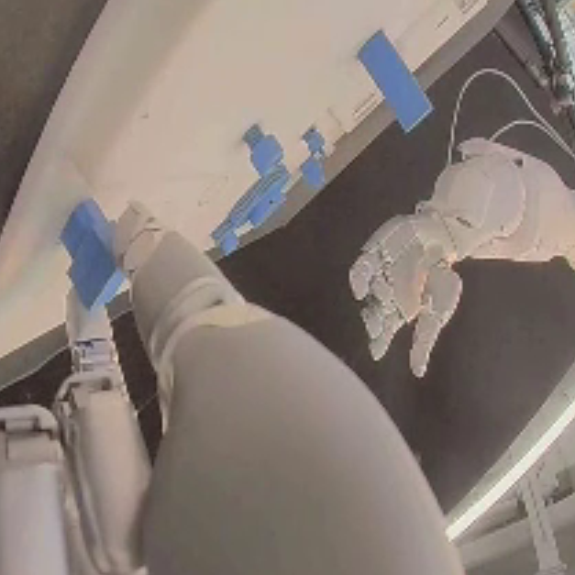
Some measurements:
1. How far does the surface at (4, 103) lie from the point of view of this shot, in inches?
About 2.5in
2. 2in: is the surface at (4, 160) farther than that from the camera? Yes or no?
Yes
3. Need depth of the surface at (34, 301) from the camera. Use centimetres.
About 14.0cm
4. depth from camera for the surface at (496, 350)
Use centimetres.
About 124.7cm
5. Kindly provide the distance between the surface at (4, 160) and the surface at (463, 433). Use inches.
About 56.6in
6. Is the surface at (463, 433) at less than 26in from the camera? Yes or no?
No
